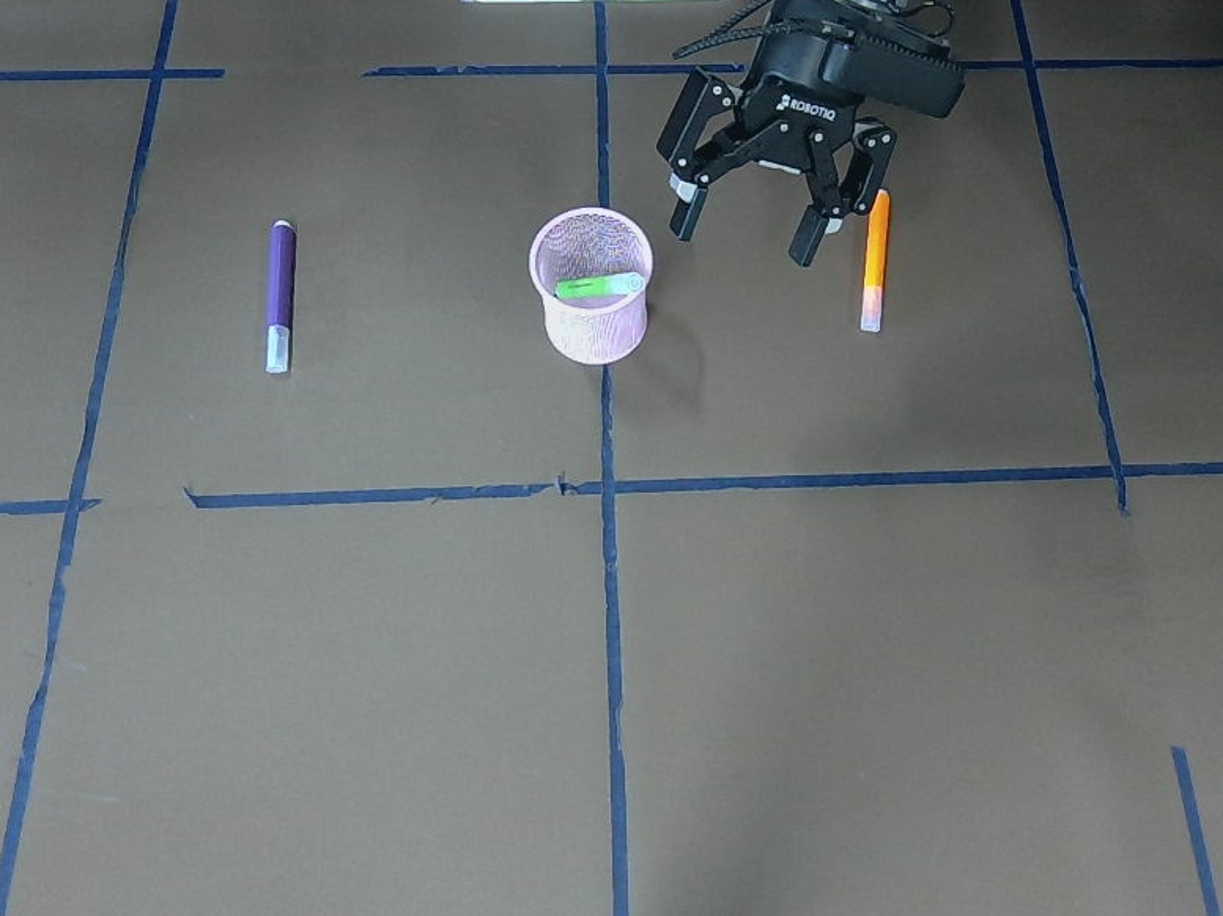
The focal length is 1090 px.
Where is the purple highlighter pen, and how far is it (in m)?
(282, 235), 0.902 m
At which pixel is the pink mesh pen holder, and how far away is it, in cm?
(589, 263), 89.6 cm
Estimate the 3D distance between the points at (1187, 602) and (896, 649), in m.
0.23
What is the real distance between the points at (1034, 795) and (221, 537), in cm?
61.5
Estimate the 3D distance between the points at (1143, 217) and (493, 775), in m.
0.71
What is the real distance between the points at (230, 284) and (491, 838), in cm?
47.9
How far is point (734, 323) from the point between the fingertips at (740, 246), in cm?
18.2
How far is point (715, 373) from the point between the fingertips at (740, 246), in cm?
18.6
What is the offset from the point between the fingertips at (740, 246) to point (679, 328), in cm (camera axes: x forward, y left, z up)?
17.6, 4.1, -4.9
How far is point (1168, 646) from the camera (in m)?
0.81
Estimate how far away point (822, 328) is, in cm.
89.7
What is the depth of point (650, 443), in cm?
84.5
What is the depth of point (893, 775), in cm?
75.6
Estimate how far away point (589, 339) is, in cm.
85.3
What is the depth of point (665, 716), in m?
0.77
